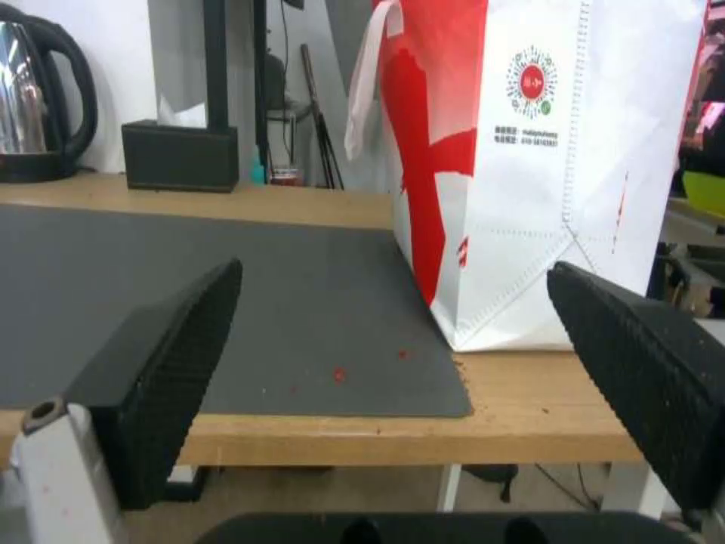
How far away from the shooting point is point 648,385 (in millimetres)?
81

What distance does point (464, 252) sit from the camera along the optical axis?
336 millimetres

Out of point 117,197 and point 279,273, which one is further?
point 117,197

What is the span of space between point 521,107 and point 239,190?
638 mm

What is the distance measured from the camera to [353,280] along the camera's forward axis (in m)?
0.474

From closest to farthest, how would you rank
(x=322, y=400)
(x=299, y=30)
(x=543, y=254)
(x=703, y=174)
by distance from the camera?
(x=322, y=400) → (x=543, y=254) → (x=703, y=174) → (x=299, y=30)

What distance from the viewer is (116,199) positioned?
26.42 inches

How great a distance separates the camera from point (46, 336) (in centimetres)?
32.4

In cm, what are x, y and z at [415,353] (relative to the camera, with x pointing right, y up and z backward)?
(4.9, -5.8, -34.7)

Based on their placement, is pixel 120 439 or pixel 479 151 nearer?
pixel 120 439

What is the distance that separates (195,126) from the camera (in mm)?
784

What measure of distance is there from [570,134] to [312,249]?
35.5cm

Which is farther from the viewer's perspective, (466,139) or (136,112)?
(136,112)

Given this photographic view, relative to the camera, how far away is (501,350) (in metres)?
0.363

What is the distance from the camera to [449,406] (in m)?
0.292

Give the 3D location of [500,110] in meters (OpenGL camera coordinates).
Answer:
(0.116, 0.102, -0.313)

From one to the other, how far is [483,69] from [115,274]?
1.413 feet

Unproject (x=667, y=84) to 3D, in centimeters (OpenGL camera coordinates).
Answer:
(26.0, 12.0, -31.4)

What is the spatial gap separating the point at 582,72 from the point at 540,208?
0.090m

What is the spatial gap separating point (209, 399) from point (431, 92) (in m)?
0.270

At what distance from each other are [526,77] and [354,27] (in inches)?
65.04

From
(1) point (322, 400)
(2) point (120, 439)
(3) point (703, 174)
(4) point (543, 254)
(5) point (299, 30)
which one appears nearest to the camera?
(2) point (120, 439)

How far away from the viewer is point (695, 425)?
70mm
